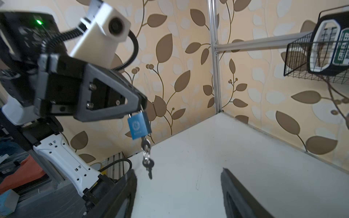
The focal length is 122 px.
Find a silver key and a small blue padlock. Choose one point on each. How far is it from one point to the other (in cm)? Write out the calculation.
Silver key: pixel (145, 145), depth ≈ 13.4 cm
Small blue padlock: pixel (139, 125), depth ≈ 13.5 cm
Offset in the image plane ≈ 2.2 cm
Depth offset = 13.5 − 13.4 = 0.1 cm
Total distance = √(offset in the image plane² + depth offset²) = √(2.2² + 0.1²) = 2.2 cm
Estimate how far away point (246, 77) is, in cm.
66.9
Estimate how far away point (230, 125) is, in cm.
75.0
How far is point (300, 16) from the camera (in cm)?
41.7
